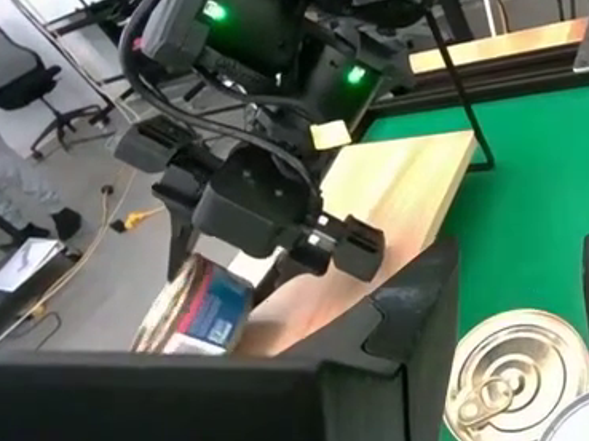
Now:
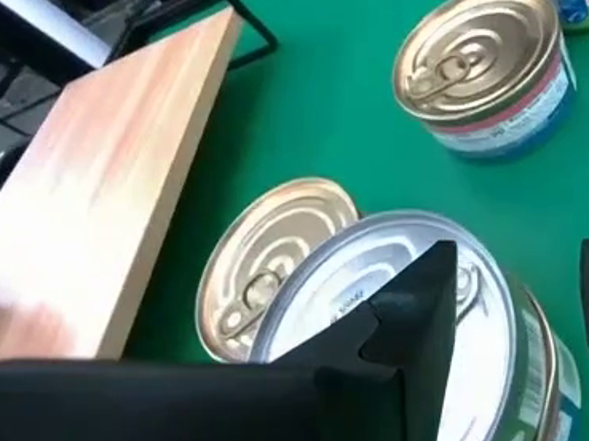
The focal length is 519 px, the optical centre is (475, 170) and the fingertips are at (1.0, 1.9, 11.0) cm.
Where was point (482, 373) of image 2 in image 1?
out of view
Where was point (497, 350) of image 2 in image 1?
out of view
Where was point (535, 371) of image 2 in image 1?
out of view
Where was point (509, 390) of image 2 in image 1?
out of view
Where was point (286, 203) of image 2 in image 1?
[520, 325]
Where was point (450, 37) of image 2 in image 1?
out of view
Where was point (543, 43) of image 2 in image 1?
out of view
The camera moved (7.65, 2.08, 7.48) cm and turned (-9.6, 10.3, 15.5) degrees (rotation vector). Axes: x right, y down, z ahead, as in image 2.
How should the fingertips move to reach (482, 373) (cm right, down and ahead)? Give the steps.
Match in image 1: out of view, so can't triangulate
Depth ≈ 12.8 cm
Right of the camera = (x − centre x) × depth ÷ focal length = (482 − 475) × 12.8 ÷ 519 = 0.2 cm
Down from the camera = (y − centre y) × depth ÷ focal length = (373 − 170) × 12.8 ÷ 519 = 5.0 cm
Offset = (right, down, depth) − fingertips = (0.2, 5.0, 12.8) − (1.0, 1.9, 11.0) = (-0.8, 3.1, 1.8) cm
Between the fingers? no
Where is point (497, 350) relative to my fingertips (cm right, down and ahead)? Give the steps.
Match in image 1: out of view, so can't triangulate
Depth ≈ 12.9 cm
Right of the camera = (x − centre x) × depth ÷ focal length = (497 − 475) × 12.9 ÷ 519 = 0.5 cm
Down from the camera = (y − centre y) × depth ÷ focal length = (350 − 170) × 12.9 ÷ 519 = 4.5 cm
Offset = (right, down, depth) − fingertips = (0.5, 4.5, 12.9) − (1.0, 1.9, 11.0) = (-0.5, 2.6, 1.9) cm
Between the fingers? no
